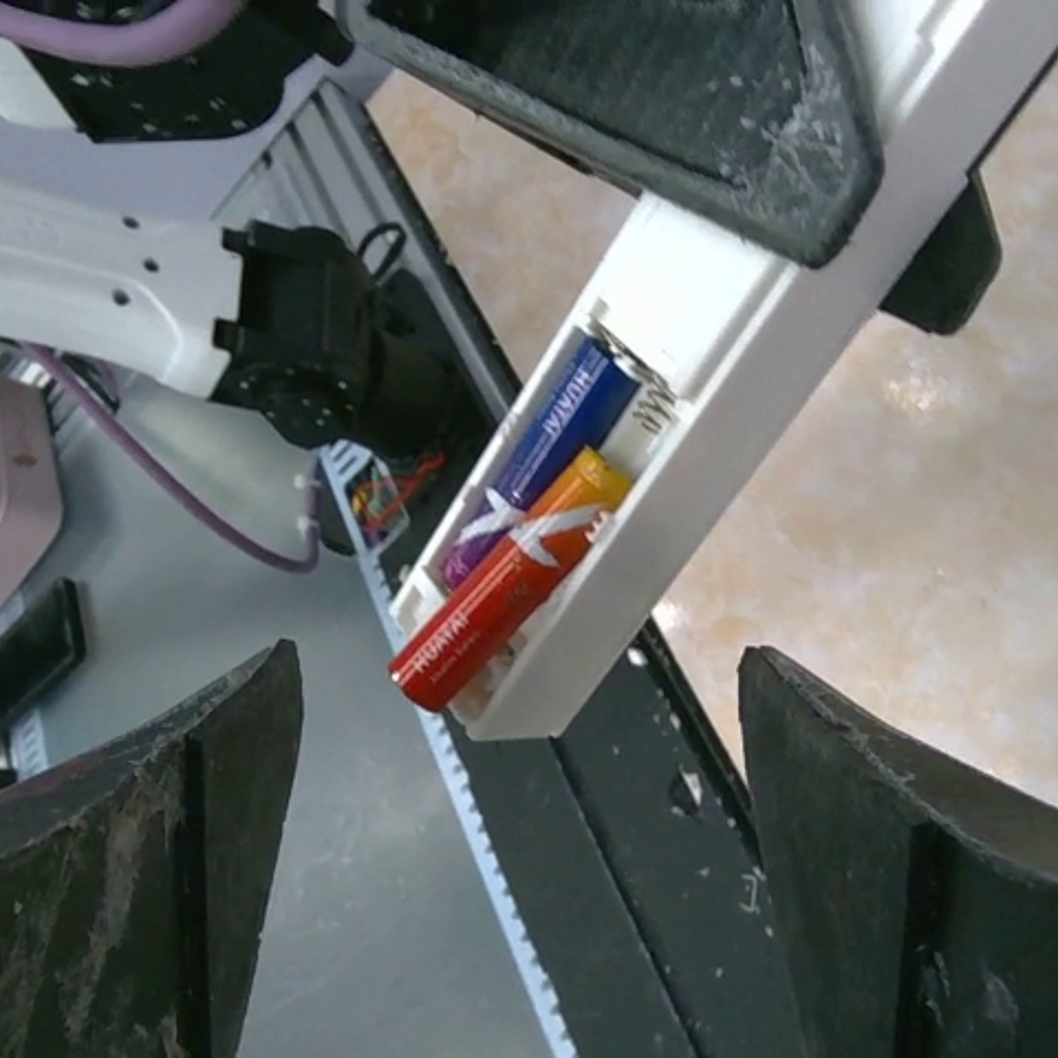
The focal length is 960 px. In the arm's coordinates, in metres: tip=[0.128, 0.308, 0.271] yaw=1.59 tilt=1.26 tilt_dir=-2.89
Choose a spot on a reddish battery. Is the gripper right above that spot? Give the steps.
Reddish battery: at (488, 607)
Spot straight below the gripper: (519, 666)
Gap right in the image ~ 0.008 m (as if seen from straight overhead; perspective puts the point's pixel left of the landing spot)
Gap up in the image ~ 0.005 m
Image right, in the arm's axes = (cos(yaw), sin(yaw)) = (cos(1.59), sin(1.59)) = (-0.019, 1.000)
Image up, in the arm's axes = (-sin(yaw), cos(yaw)) = (-1.000, -0.019)
Move = gap right * image right + gap up * image up = 0.008 * (-0.019, 1.000) + 0.005 * (-1.000, -0.019) = (-0.005, 0.008) m
New position = tip + move = (0.128, 0.308) + (-0.005, 0.008) = (0.123, 0.316) m
Distance to move = sqrt((-0.005)**2 + 0.008**2) = 0.009 m
Lined up (within 0.02 m)? 0.009 < 0.02, so yes
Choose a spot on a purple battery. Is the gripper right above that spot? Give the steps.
Purple battery: at (594, 395)
Spot straight below the gripper: (519, 666)
Gap right in the image ~ 0.025 m
Gap up in the image ~ 0.033 m
Image right, in the arm's axes = (cos(yaw), sin(yaw)) = (cos(1.59), sin(1.59)) = (-0.019, 1.000)
Image up, in the arm's axes = (-sin(yaw), cos(yaw)) = (-1.000, -0.019)
Move = gap right * image right + gap up * image up = 0.025 * (-0.019, 1.000) + 0.033 * (-1.000, -0.019) = (-0.033, 0.024) m
New position = tip + move = (0.128, 0.308) + (-0.033, 0.024) = (0.095, 0.332) m
Distance to move = sqrt((-0.033)**2 + 0.024**2) = 0.041 m
Lined up (within 0.02 m)? 0.041 >= 0.02, so no
